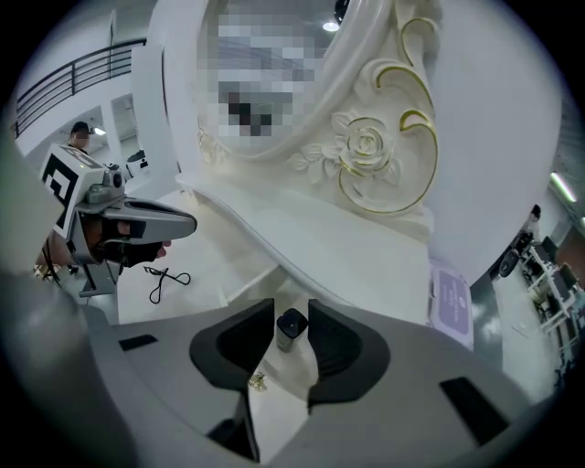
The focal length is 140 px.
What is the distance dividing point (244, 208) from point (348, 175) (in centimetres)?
16.2

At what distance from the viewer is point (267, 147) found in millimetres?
228

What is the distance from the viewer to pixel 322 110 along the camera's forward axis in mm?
140

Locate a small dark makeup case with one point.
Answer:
(292, 327)

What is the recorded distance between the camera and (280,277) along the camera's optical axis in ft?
0.589

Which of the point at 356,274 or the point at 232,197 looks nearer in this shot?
the point at 356,274

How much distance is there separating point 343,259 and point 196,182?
41.6 cm

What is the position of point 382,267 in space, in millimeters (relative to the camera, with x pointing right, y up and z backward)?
(96, -37, -129)

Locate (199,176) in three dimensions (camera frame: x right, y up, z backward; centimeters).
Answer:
(-30.3, 18.4, -38.8)

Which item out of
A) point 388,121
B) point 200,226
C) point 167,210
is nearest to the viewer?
point 388,121

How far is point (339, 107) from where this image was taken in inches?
5.22

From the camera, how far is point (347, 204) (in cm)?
19.7

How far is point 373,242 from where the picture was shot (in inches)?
6.15

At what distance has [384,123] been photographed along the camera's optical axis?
111 millimetres

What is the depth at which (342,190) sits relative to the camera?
190mm

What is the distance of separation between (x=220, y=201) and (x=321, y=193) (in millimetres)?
182

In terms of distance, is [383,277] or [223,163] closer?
[383,277]

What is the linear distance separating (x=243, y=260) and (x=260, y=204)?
0.360 feet
